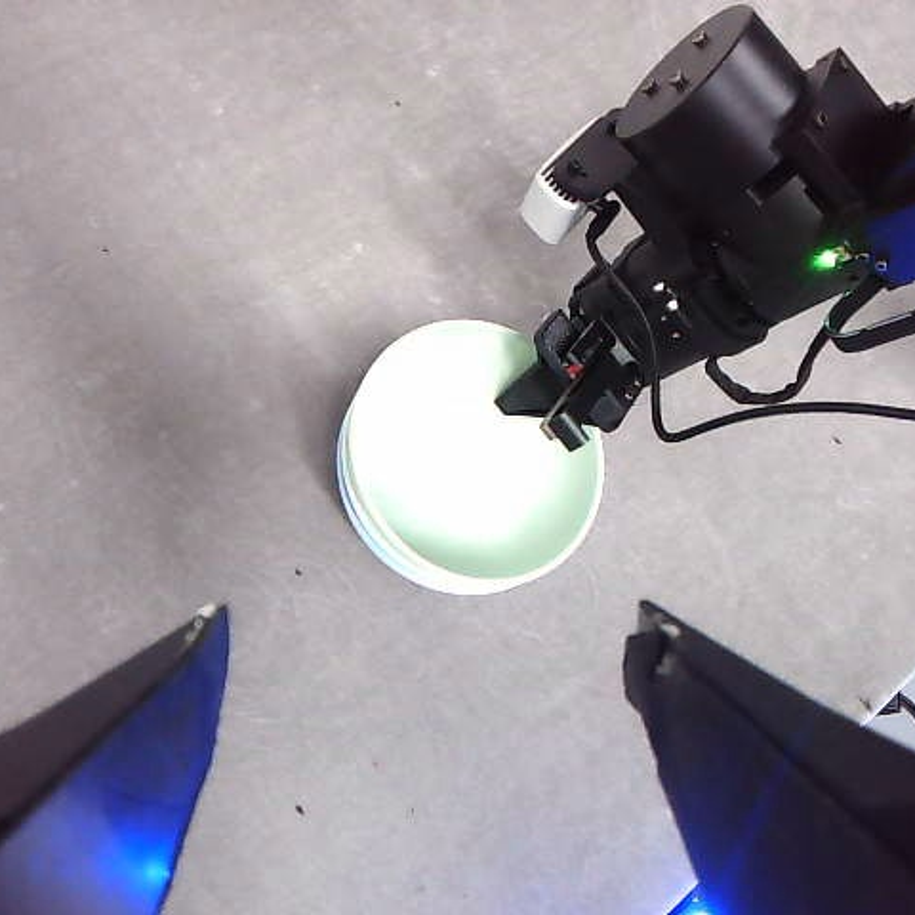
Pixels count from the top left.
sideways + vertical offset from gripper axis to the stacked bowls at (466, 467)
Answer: right 1.8 cm, down 9.4 cm
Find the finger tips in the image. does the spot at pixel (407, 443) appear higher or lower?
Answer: higher
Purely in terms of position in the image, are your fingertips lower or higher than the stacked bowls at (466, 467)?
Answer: lower
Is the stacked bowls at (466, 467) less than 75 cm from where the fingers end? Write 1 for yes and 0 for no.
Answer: 1
